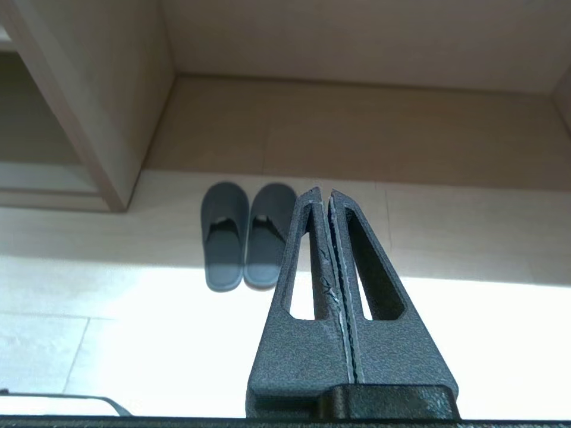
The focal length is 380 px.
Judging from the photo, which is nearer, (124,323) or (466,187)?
(124,323)

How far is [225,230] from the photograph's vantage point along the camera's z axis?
0.84 meters

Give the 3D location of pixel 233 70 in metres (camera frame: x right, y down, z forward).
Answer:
(-0.155, -0.432, 1.154)

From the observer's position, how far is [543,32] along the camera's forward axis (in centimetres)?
98.1

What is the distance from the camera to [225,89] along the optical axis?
113.5 centimetres

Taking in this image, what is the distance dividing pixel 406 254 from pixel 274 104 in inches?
22.30

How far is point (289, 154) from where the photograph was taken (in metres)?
0.99

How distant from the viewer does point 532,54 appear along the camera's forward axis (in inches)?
40.60

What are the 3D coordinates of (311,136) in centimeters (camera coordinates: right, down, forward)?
(7.2, -21.0, 103.1)

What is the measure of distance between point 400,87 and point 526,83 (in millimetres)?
367

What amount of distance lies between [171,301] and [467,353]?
590mm

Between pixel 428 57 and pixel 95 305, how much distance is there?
1.05m

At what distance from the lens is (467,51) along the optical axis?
3.418 ft

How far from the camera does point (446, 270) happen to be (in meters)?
0.81

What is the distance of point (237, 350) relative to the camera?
72.4 centimetres

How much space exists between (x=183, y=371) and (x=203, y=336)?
0.235ft

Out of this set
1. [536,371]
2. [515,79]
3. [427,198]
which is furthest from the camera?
[515,79]

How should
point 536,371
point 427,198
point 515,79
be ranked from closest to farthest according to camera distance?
point 536,371 < point 427,198 < point 515,79

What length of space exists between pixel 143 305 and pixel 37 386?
0.22 m

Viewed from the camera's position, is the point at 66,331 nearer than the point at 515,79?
Yes

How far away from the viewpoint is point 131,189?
90.7 cm

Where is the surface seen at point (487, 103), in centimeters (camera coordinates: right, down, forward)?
(59.7, -32.6, 110.7)

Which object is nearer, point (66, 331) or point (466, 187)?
point (66, 331)
